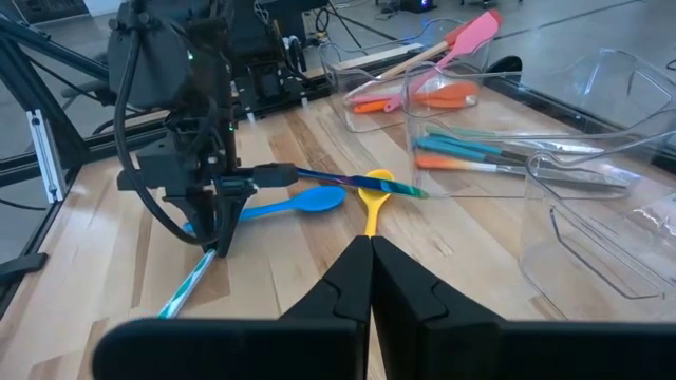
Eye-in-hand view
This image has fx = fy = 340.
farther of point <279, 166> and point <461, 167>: Point <461, 167>
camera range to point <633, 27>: 313 cm
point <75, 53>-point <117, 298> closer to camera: Point <117, 298>
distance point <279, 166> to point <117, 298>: 22 cm
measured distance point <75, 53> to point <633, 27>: 424 cm
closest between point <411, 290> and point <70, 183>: Point <411, 290>
